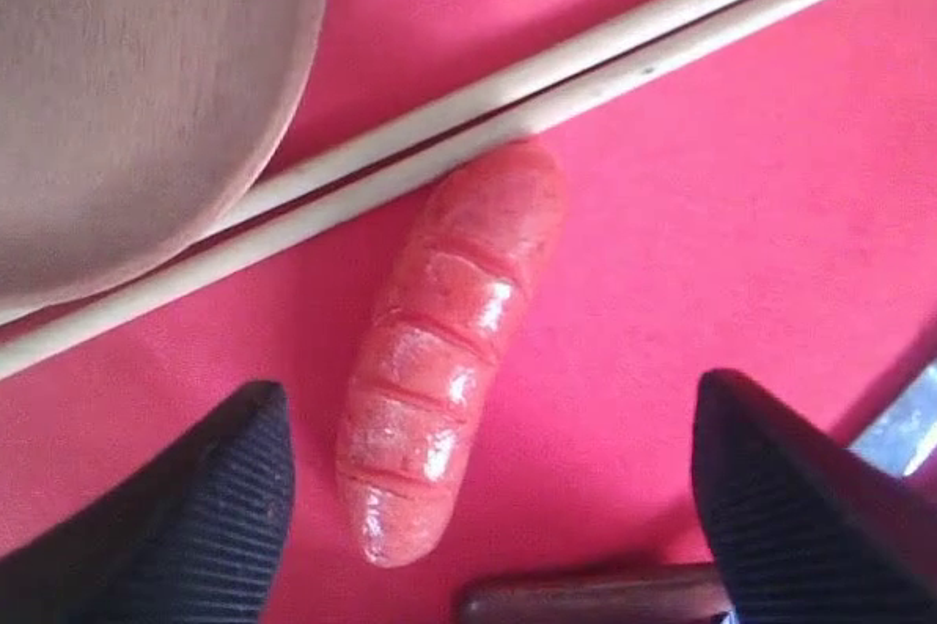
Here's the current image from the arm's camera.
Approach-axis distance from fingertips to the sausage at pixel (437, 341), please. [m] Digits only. 0.030
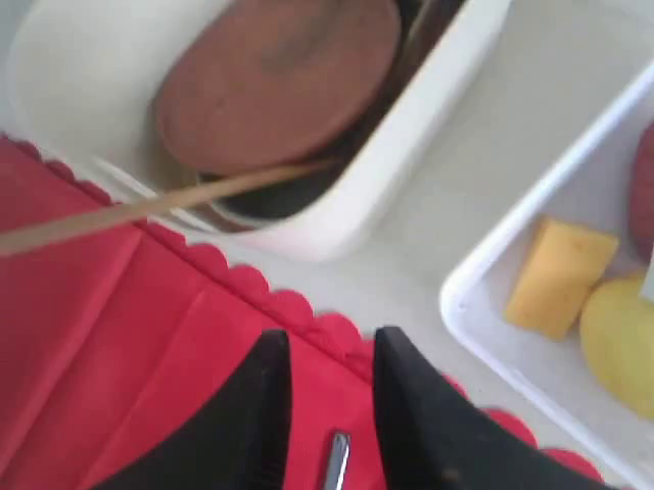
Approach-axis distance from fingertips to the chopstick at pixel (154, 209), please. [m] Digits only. 0.081
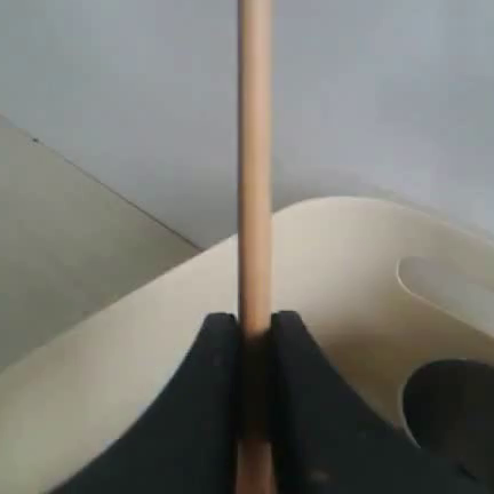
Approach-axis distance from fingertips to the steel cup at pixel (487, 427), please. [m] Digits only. 0.115
